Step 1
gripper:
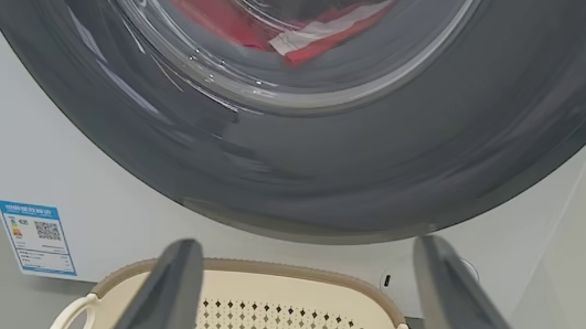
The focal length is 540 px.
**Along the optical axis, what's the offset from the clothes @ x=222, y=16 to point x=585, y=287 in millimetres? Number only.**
238

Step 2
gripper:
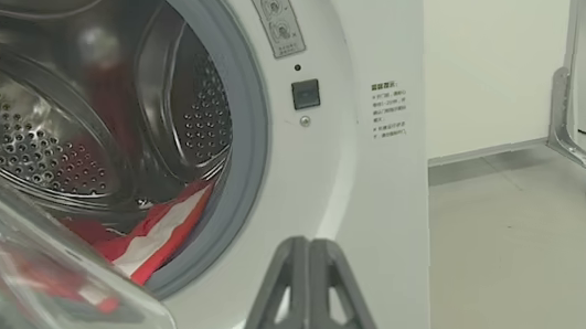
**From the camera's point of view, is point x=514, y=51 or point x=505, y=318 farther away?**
point x=514, y=51

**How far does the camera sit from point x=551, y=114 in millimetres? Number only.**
1076

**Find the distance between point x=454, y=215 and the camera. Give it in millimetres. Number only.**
961

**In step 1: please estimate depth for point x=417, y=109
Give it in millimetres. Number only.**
377

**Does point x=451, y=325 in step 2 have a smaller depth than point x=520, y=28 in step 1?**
nope

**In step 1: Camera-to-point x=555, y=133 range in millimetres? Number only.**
327

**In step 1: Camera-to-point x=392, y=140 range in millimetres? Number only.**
385

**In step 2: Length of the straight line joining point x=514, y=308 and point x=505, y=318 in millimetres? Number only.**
24

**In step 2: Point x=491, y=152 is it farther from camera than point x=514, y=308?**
yep

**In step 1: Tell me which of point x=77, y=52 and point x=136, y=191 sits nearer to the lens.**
point x=77, y=52

